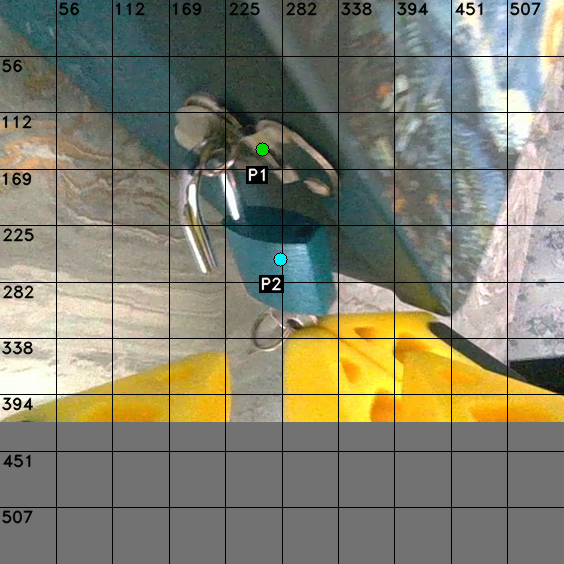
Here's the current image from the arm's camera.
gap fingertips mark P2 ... 1 in
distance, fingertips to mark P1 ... 2 in
